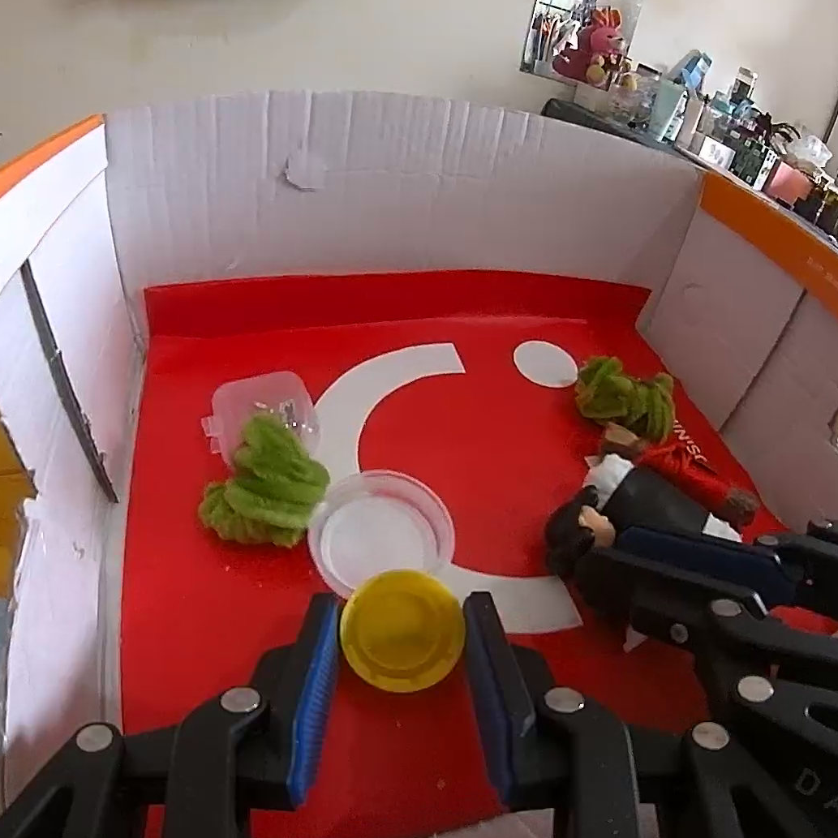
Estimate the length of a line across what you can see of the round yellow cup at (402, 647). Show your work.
True size ≈ 3.1 cm
Opposite edges: (402, 569), (402, 694)
Size in the image = 694 - 569 = 125 px
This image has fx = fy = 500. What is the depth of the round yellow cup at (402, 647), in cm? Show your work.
Depth = focal length * true size / size in the image = 500 * 3.1 / 125 = 12.4 cm
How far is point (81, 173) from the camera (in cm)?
10.8
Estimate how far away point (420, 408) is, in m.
0.194
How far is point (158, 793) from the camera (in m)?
0.063
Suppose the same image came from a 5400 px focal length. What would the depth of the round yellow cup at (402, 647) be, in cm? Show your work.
Depth = focal length * true size / size in the image = 5400 * 3.1 / 125 = 133.9 cm
